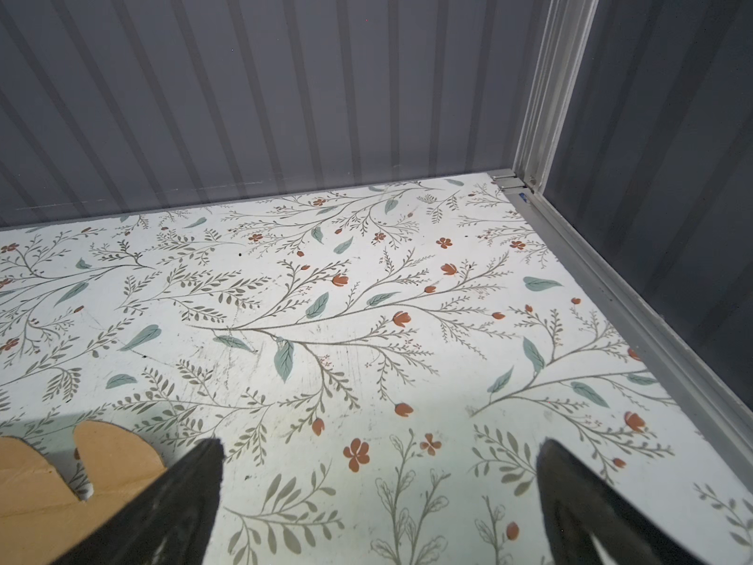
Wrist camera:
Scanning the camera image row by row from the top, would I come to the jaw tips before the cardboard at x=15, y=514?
Yes.
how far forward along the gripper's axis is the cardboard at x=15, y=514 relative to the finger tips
44 millimeters ahead.
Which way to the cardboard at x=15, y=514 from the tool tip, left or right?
Pretty sure it's left.
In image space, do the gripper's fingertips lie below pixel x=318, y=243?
Yes.
